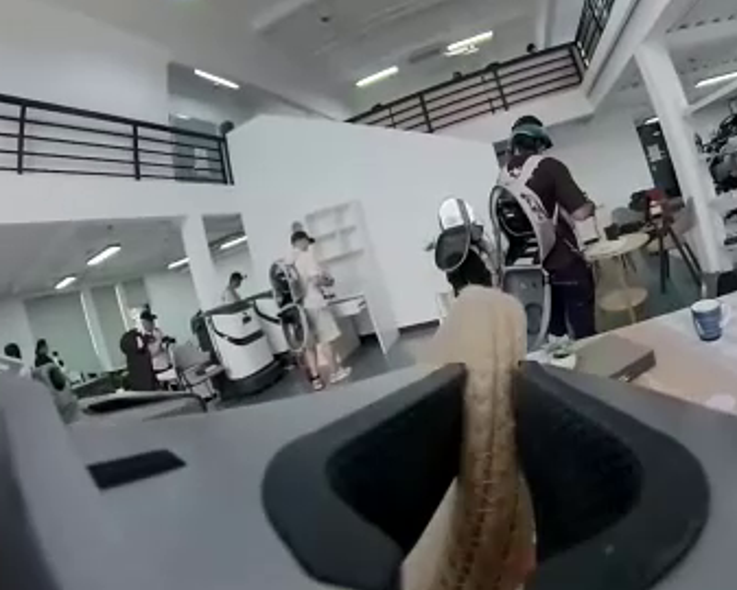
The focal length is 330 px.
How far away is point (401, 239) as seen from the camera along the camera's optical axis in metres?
4.102

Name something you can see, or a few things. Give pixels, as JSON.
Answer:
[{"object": "lid", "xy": [477, 473]}]

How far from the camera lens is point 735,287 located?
1005 millimetres

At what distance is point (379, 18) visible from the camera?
5.495m

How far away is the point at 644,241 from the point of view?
1.681m

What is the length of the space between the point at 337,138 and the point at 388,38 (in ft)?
14.160

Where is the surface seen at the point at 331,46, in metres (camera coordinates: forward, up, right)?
(6.319, 5.326, -1.225)

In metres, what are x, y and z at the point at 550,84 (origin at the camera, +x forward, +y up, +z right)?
(3.886, 3.265, 2.674)

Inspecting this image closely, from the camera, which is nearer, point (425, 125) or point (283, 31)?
point (425, 125)

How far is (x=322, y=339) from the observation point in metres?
3.643

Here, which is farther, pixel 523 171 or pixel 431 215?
pixel 431 215

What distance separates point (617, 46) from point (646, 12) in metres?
0.880

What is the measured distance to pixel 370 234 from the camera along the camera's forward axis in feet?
13.879

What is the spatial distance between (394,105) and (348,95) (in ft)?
11.385

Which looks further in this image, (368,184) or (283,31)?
(283,31)

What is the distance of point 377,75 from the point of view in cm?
739.0

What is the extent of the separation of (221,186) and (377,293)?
2859 mm

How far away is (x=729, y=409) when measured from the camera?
1.214 feet
